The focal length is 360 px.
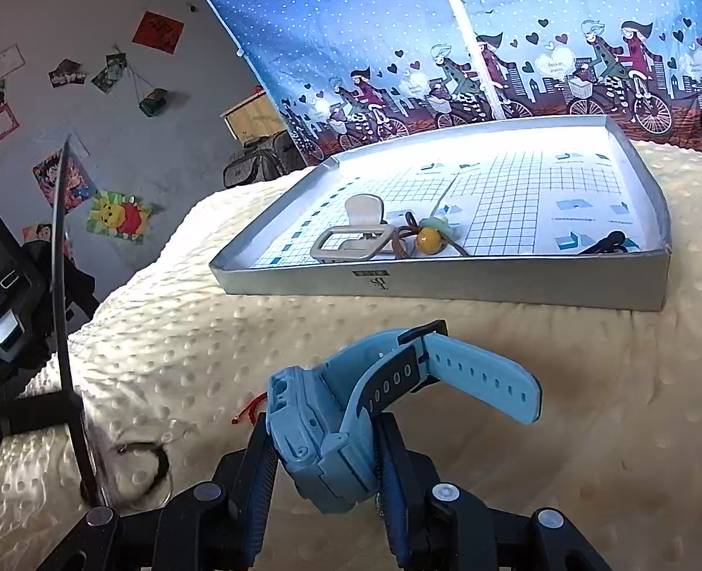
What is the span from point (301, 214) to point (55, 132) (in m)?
2.126

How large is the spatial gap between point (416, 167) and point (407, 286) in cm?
22.8

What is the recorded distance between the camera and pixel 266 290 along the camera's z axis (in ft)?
0.927

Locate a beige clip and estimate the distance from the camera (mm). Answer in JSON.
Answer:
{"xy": [354, 235], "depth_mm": 258}

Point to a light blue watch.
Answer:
[336, 428]

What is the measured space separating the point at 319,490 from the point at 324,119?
1201 mm

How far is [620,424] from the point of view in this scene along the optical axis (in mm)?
105

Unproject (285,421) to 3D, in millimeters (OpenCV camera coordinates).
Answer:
(-19, 39, 97)

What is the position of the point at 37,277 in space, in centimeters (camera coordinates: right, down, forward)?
(-112.0, -7.3, 94.0)

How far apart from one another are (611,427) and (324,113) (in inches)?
46.58

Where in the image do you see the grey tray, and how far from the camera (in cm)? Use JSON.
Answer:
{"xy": [435, 287], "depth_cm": 19.7}

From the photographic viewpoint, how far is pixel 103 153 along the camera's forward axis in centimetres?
170.8

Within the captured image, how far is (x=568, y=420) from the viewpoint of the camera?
0.119 metres

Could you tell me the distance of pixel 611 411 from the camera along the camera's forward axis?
112mm

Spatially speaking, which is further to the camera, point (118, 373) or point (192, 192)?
point (192, 192)

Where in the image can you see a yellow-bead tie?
(426, 237)

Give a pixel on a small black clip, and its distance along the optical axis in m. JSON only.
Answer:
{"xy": [608, 242], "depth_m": 0.168}

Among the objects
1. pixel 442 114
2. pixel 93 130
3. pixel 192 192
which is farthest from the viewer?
pixel 192 192

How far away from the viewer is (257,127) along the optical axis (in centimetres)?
154.9

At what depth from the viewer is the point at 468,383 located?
114mm

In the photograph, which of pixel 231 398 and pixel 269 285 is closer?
pixel 231 398

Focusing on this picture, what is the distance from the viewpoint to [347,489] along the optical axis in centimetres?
8.9
